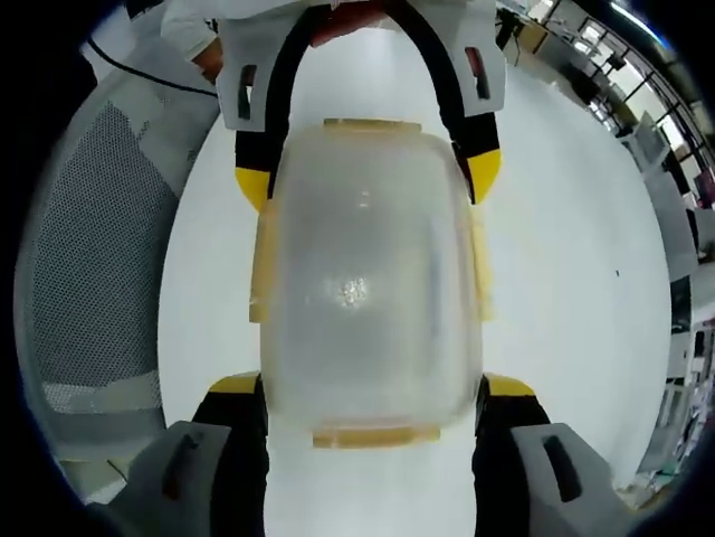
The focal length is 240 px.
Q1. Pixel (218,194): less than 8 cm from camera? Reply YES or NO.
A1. NO

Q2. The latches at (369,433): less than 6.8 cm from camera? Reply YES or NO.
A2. NO

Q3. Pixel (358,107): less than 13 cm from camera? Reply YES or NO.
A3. NO

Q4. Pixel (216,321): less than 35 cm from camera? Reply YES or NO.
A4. YES

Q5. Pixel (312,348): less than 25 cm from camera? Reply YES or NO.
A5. YES

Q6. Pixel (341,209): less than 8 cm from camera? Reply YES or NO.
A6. NO

